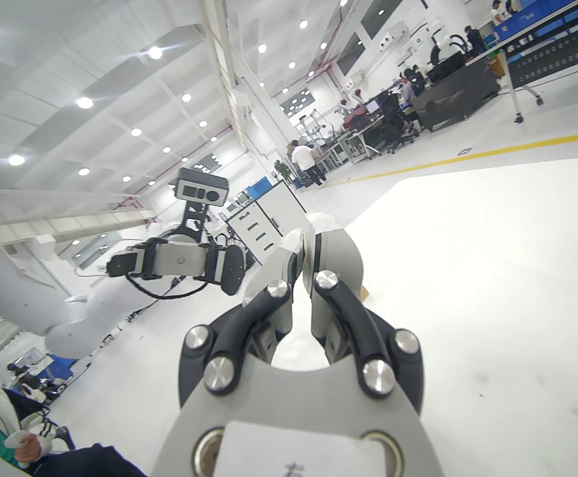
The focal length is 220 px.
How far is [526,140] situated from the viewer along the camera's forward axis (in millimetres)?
1577

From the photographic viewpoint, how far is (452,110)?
120.55 inches

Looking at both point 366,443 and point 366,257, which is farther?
point 366,257

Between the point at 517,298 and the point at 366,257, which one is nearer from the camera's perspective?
the point at 517,298

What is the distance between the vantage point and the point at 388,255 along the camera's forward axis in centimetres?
39.2

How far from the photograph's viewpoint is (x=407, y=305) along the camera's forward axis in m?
0.277

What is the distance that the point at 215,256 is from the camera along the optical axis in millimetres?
268

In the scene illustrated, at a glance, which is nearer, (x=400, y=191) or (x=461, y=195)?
(x=461, y=195)

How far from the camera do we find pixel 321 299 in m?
0.088

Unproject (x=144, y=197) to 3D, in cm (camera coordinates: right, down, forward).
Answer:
(-401.6, -80.2, 576.5)

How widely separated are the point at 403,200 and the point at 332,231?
503mm

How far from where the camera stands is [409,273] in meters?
0.322

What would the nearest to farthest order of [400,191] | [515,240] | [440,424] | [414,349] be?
[414,349] < [440,424] < [515,240] < [400,191]

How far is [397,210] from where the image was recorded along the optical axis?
507 mm

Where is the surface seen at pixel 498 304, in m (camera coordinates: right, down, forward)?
(0.205, 0.077, 0.201)

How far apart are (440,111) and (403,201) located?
373.3 cm

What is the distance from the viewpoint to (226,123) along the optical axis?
5.881 m

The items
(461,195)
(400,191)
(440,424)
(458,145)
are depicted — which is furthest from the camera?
(458,145)

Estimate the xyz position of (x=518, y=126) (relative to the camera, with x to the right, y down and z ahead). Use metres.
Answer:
(2.101, -0.925, 1.842)

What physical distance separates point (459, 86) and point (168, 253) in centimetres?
415.9

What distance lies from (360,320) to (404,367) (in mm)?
17

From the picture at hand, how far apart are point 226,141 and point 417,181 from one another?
6.187 metres

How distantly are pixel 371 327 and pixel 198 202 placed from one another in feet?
0.942
